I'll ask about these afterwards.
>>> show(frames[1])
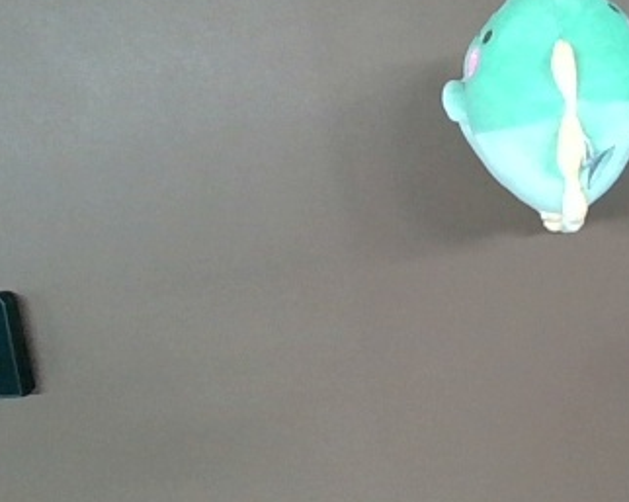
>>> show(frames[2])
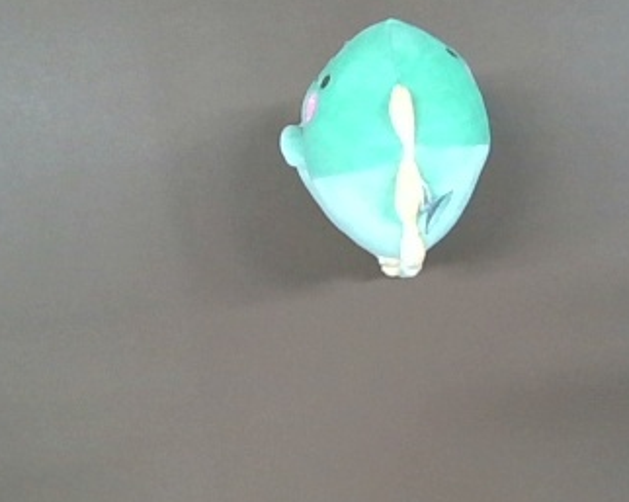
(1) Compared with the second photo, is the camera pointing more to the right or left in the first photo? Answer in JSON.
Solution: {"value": "left"}
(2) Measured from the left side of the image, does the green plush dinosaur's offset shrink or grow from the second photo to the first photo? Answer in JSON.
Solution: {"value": "grow"}
